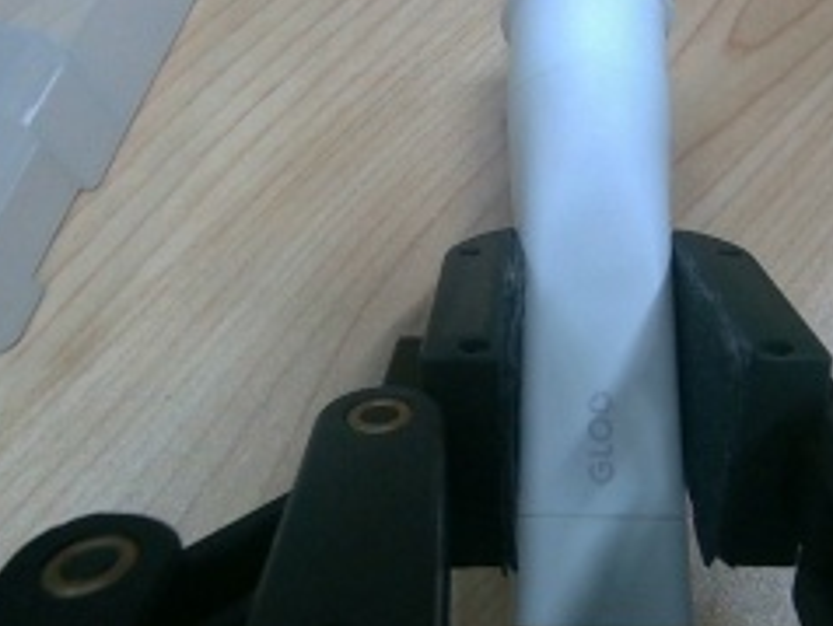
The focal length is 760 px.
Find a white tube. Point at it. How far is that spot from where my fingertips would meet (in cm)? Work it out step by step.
Where the fingertips would meet: pixel (586, 323), depth ≈ 11.4 cm
White tube: pixel (593, 274), depth ≈ 8.9 cm
Ahead = object depth − fingertip depth = 8.9 − 11.4 = -2.5 cm
Right of the fingertips ≈ -0.1 cm
Down from the fingertips ≈ -0.7 cm
Total distance = √(ahead² + right² + down²) = √((-2.5)² + (-0.1)² + (-0.7)²) = 2.6 cm
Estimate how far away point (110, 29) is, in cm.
13.6
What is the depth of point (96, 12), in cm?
13.8
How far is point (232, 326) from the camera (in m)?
0.115
